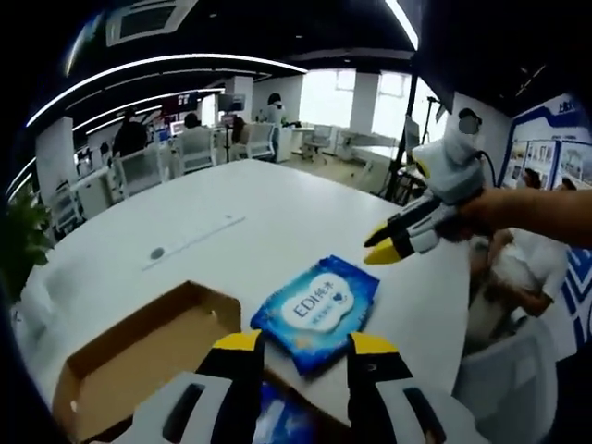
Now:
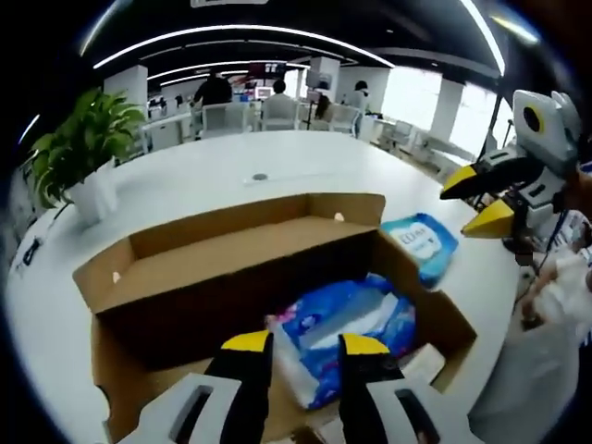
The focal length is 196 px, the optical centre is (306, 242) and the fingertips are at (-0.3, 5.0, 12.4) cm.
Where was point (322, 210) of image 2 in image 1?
[203, 301]
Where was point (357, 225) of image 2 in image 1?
[225, 329]
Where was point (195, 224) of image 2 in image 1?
[104, 342]
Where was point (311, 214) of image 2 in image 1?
[199, 301]
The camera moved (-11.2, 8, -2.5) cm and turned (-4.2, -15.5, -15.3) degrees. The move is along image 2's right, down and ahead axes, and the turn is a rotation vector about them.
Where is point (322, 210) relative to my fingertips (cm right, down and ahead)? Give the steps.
Match in image 1: (203, 301)
Lens distortion: too large to triangulate
Estimated depth ≈ 29.7 cm
Right of the camera = (x − centre x) × depth ÷ focal length = (322 − 306) × 29.7 ÷ 196 = 2.4 cm
Down from the camera = (y − centre y) × depth ÷ focal length = (210 − 242) × 29.7 ÷ 196 = -4.8 cm
Offset = (right, down, depth) − fingertips = (2.4, -4.8, 29.7) − (-0.3, 5.0, 12.4) = (2.7, -9.8, 17.3) cm
If I closed now, would that point be between the fingertips? no
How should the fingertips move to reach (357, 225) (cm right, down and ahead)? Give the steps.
Match in image 1: (225, 329)
Lens distortion: too large to triangulate
Estimated depth ≈ 22.5 cm
Right of the camera ≈ 6.0 cm
Down from the camera ≈ -2.0 cm
Offset = (right, down, depth) − fingertips = (6.0, -2.0, 22.5) − (-0.3, 5.0, 12.4) = (6.3, -7.0, 10.1) cm
If I closed now, would that point be between the fingertips? no
